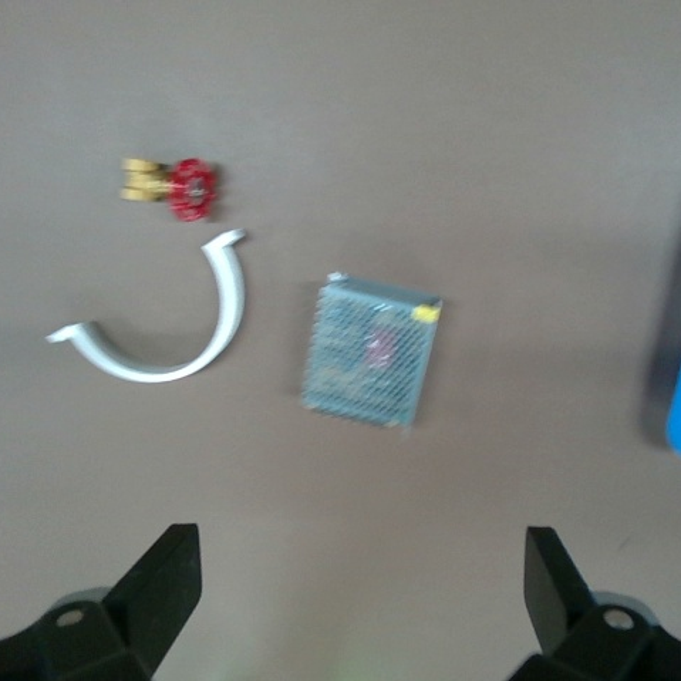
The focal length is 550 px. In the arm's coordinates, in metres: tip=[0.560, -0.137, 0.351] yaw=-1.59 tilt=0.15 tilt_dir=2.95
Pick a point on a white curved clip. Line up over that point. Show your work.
White curved clip: pixel (87, 337)
Spot straight below the gripper: (394, 332)
Offset right in the picture ≈ -0.282 m
Offset up in the picture ≈ -0.005 m
Picture right, in the arm's axes = (cos(yaw), sin(yaw)) = (cos(-1.59), sin(-1.59)) = (-0.019, -1.000)
Picture up, in the arm's axes = (-sin(yaw), cos(yaw)) = (1.000, -0.019)
Move = offset right × picture right + offset up × picture up = -0.282 × (-0.019, -1.000) + (-0.005) × (1.000, -0.019) = (0.000, 0.282) m
Target = tip + move = (0.560, -0.137) + (0.000, 0.282) = (0.560, 0.145) m
Length of the move = √(0.000² + 0.282²) = 0.282 m
Lined up before the move (within 0.02 m)? 0.282 ≥ 0.02, so no
